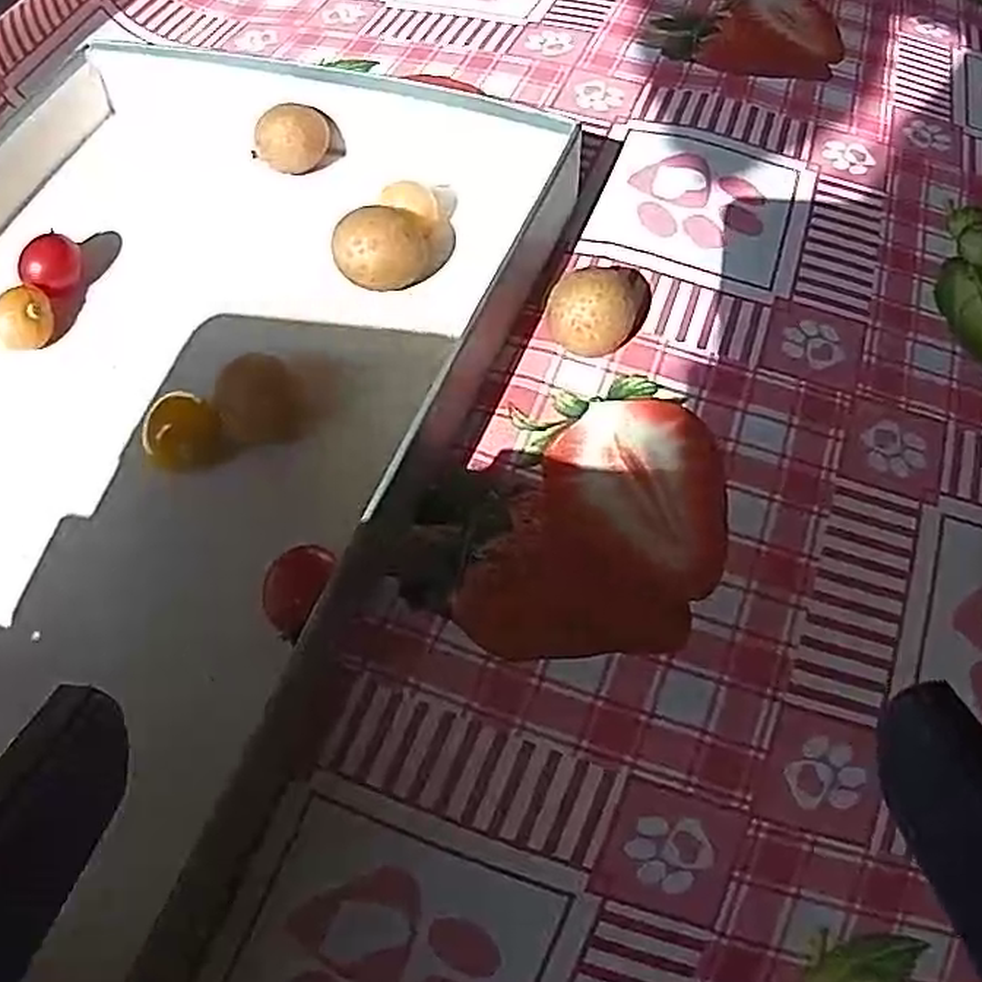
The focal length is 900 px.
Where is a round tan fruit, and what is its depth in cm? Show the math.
Location: (598, 306)
Endpoints: (545, 311), (648, 311)
Apparent size = 648 - 545 = 103 px
Physical size ≈ 2.8 cm
Distance from the camera = focal length · physical size / apparent size = 900 · 2.8 / 103 = 24.5 cm
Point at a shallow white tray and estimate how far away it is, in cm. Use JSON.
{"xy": [13, 510], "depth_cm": 23.1}
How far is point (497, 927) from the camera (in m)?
0.174
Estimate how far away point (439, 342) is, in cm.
25.6
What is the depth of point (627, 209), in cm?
28.5
